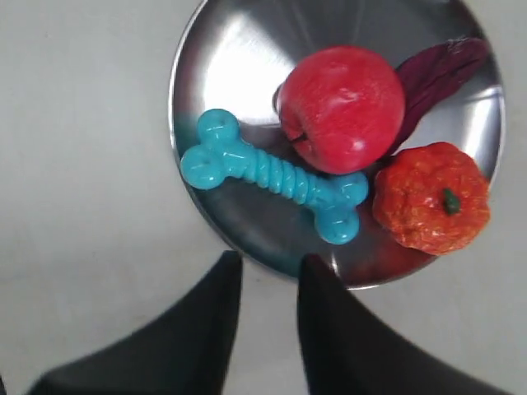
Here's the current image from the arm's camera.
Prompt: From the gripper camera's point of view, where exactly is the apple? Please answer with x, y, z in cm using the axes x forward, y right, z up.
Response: 24.3, 4.8, 4.4

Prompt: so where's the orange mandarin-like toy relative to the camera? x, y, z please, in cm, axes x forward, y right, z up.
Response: 28.5, 11.9, -1.2

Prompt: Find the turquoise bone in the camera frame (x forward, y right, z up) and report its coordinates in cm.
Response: 28.6, 1.0, 0.4

